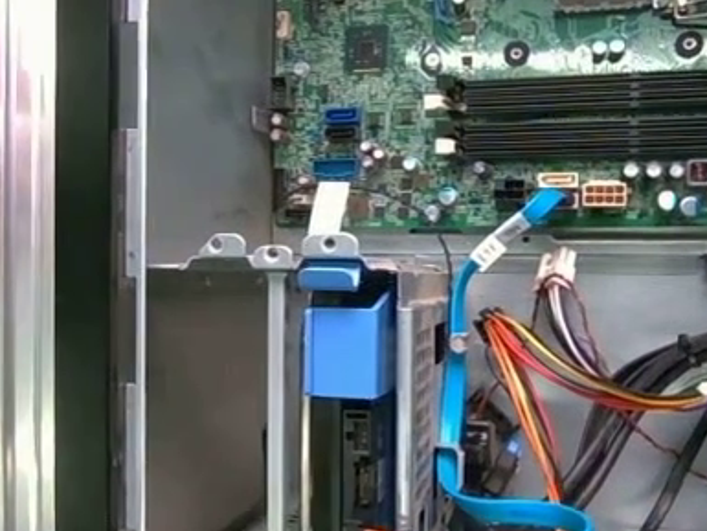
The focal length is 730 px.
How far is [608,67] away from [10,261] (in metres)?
0.353

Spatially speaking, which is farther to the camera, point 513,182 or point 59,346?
point 513,182

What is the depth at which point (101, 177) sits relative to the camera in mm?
220

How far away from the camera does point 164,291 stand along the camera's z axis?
0.903 feet

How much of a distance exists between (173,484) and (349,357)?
4.28 inches

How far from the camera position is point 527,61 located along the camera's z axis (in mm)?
340

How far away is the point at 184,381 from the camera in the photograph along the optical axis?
291 millimetres

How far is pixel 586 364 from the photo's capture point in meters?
0.305

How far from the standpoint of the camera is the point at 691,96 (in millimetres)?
314

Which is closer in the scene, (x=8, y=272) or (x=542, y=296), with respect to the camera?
(x=542, y=296)

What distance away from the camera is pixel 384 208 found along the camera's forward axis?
1.173ft

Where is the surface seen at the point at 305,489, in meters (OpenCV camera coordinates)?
(-0.015, 0.070, 0.224)

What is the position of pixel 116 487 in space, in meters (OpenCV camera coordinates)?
(-0.072, 0.067, 0.220)

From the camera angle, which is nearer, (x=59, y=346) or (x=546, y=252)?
(x=59, y=346)

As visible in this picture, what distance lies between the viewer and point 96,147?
0.220 meters

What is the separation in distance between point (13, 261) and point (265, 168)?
17.9 centimetres

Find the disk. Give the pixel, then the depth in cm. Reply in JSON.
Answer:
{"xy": [346, 386], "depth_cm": 21.4}

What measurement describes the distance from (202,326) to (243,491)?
87mm
